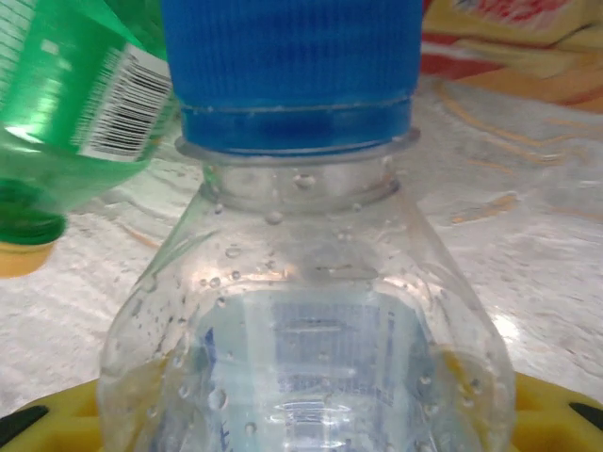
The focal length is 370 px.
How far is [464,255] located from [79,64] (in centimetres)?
13.7

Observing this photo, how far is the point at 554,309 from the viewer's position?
0.146 metres

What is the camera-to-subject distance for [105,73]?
0.281 ft

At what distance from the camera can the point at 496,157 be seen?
131 mm

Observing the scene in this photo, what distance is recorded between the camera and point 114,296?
167 millimetres

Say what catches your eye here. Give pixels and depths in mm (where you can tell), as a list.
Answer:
- blue cap (292, 71): 51 mm
- clear bottle (312, 330)

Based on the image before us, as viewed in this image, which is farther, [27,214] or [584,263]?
[584,263]

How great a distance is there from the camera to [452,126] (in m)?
0.130

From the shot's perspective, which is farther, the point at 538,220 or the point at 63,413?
the point at 538,220

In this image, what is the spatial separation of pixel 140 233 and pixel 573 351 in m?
0.187

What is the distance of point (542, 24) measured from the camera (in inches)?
2.82

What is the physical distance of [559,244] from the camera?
0.138 meters

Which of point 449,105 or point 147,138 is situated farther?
point 449,105

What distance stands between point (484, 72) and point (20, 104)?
10.8cm

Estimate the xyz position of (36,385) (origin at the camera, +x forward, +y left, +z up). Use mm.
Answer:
(189, 138, -83)

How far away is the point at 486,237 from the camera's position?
140 mm

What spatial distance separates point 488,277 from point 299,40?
129 mm

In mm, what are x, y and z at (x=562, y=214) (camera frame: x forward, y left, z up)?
(134, -96, 4)
